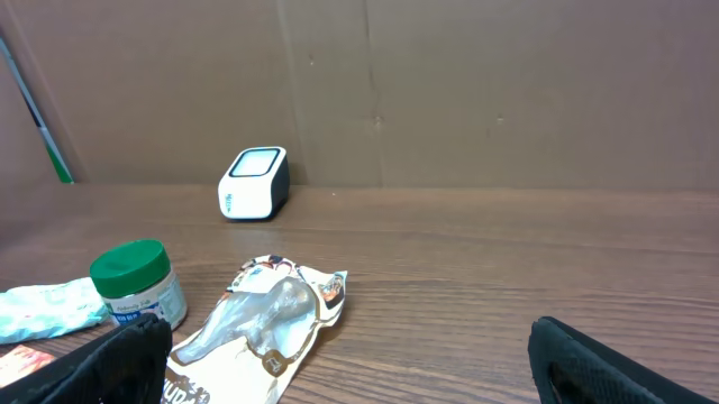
Report the depth value at the spot at pixel <302, 209>. In m, please. Reply in plain English.
Relative to the camera, the spot at pixel <302, 209> sits at a depth of 0.606 meters.
depth from camera for the spot at pixel <634, 346>
In m, please. Reply in plain English.
The camera sees the spot at pixel <634, 346> at a depth of 0.296 meters.
Which of the spot at pixel <234, 136> or the spot at pixel <28, 257> is the shorter distance from the camera? Reply in plain English.
Between the spot at pixel <234, 136> and the spot at pixel <28, 257>, the one that comes first in depth is the spot at pixel <28, 257>.
